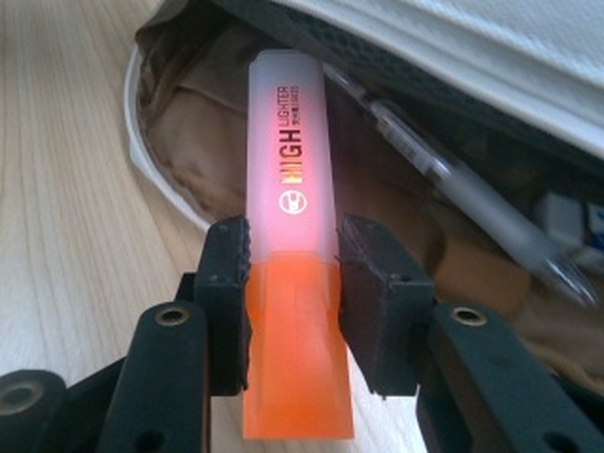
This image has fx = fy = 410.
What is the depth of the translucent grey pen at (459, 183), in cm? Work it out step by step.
Real size: about 1.1 cm
Edges: (447, 198), (470, 173)
Apparent size = sqrt((470 - 447)^2 + (198 - 173)^2) = 34 px
Distance from the camera = focal length * real size / apparent size = 410 * 1.1 / 34 = 13.3 cm
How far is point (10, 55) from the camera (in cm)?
19.5
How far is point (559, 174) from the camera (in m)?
0.15
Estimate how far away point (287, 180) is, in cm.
9.5
